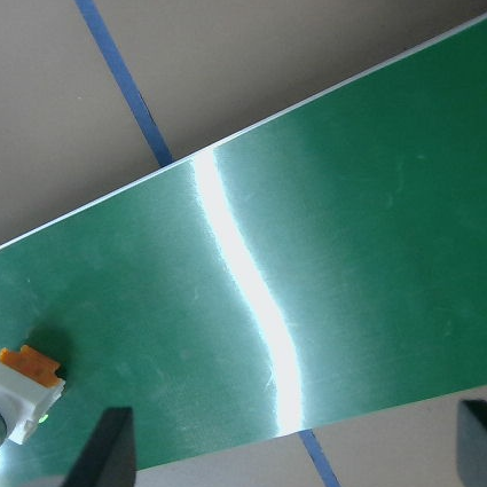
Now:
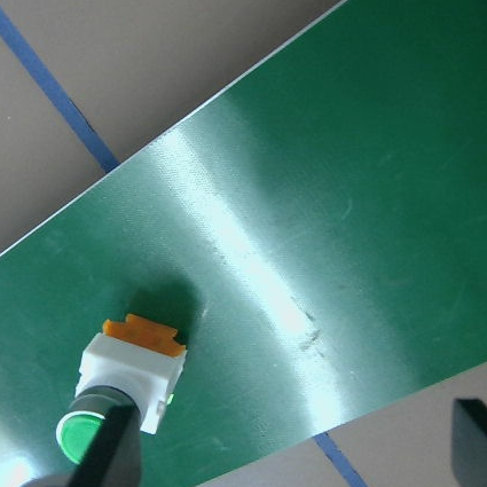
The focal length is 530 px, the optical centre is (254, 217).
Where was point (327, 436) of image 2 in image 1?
[312, 435]
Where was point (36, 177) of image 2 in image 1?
[92, 155]
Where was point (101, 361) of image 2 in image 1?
moved
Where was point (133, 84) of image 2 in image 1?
[198, 88]
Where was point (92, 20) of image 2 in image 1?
[173, 25]
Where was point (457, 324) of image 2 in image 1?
[456, 348]
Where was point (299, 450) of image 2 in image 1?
[285, 446]
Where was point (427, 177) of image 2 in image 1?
[453, 215]
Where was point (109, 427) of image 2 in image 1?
on the gripper
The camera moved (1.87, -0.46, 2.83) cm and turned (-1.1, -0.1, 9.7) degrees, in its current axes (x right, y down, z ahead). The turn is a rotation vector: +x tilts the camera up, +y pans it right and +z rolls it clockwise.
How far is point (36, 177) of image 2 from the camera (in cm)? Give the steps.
Match in image 1: (92, 155)
Lens distortion: small
Corrected for the turn = (92, 155) rotated by (1.1, 0.1, -9.7) degrees = (84, 173)
Parallax in x = 84 - 36 = 48 px
Pixels from centre = 84 - 254 = -170 px
Depth = (focal length * move right - pixels from centre * move ahead) / parallax = (530 * 1.87 - (-170) * 2.83) / 48 = (991.1 - (-481.1)) / 48 = 1472.2 / 48 = 30.7 cm
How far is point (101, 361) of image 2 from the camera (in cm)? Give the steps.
Match in image 1: it moved, so can't triangulate
Depth ~ 21.8 cm
